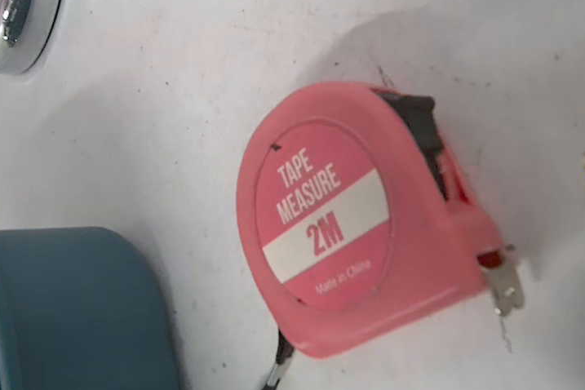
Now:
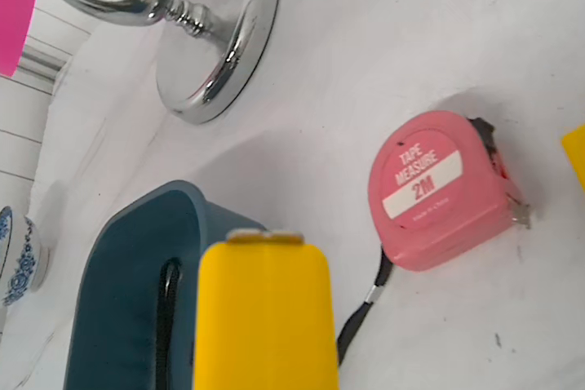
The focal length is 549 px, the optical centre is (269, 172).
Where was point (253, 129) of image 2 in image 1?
[79, 82]
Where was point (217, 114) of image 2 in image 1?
[35, 58]
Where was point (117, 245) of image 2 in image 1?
out of view
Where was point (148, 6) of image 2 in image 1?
out of view
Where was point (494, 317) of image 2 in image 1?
out of view
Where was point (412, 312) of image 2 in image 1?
out of view
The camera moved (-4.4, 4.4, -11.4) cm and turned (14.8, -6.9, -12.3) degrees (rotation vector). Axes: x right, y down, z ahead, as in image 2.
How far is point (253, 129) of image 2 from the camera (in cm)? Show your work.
Same point in image 1: (79, 82)
Lens distortion: small
Corrected for the turn = (79, 82) rotated by (-14.8, 6.9, 12.3) degrees = (160, 195)
Parallax in x = 160 - 253 = -93 px
Pixels from centre = 160 - 269 = -109 px
Depth = (focal length * move right - pixels from centre * move ahead) / parallax = (549 * (-4.4) - (-109) * (-11.4)) / (-93) = (-2415.6 - 1242.6) / (-93) = -3658.2 / (-93) = 39.3 cm
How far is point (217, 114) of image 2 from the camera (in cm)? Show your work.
Same point in image 1: (35, 58)
Lens distortion: small, but non-square pixels can throw off triangulation
Depth by eye: about 43.0 cm
